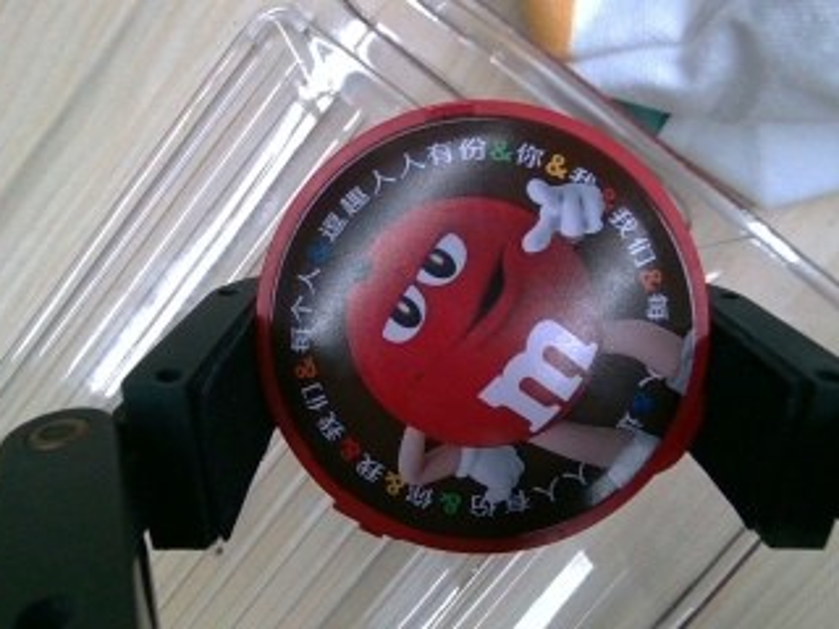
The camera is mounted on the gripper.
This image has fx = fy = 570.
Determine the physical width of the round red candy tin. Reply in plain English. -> Close to 5.9cm.
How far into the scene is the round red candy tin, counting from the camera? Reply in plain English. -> Approximately 7.3cm.
